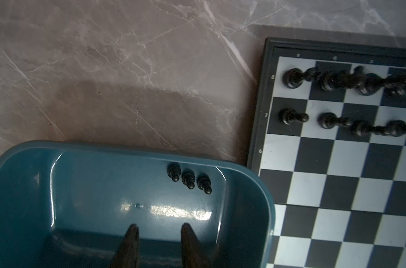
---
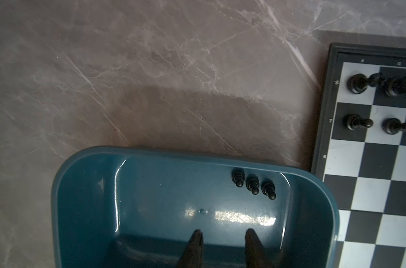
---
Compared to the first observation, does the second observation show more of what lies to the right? No
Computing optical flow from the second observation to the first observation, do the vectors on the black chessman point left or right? Left
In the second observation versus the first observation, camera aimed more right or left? Left
